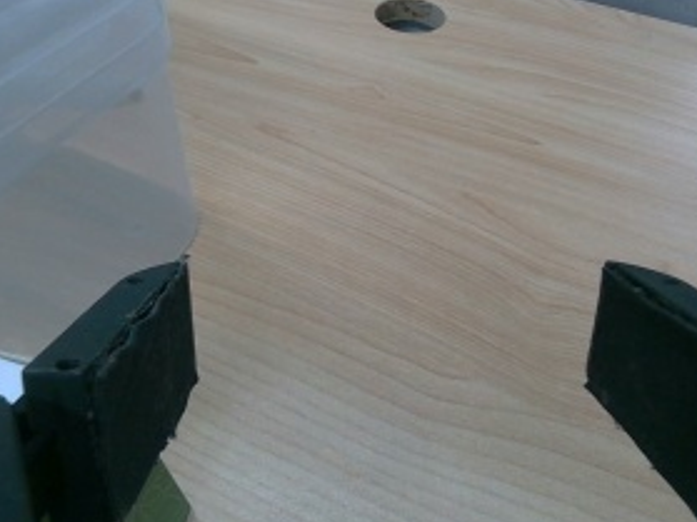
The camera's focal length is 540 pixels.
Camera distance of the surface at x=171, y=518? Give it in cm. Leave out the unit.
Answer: 15.7
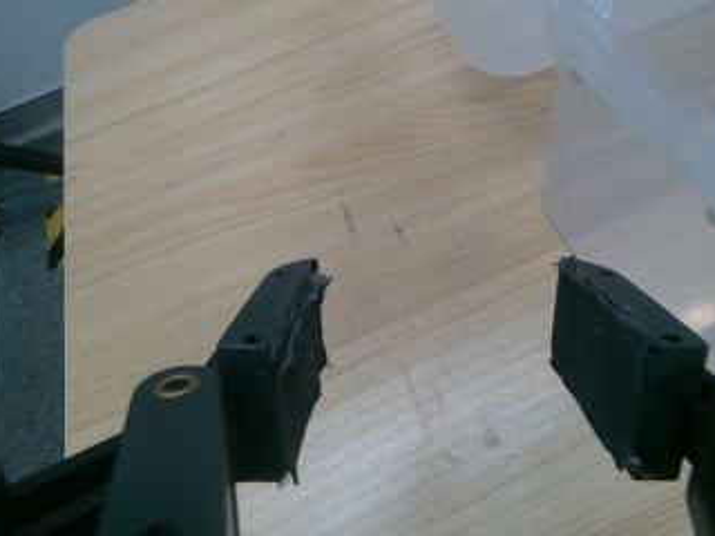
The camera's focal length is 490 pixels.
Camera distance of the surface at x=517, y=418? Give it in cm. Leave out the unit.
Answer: 17.6
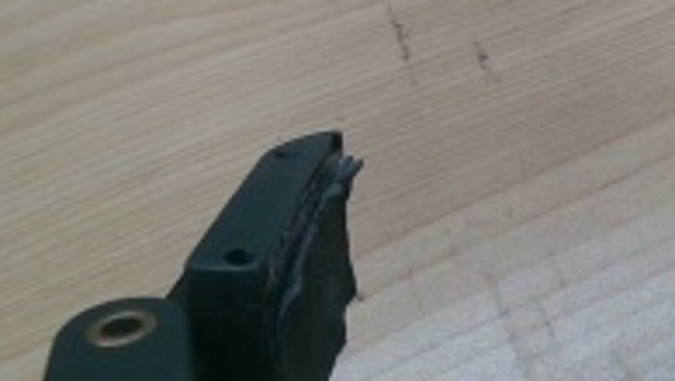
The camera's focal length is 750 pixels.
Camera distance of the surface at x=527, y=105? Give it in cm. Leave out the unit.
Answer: 20.3
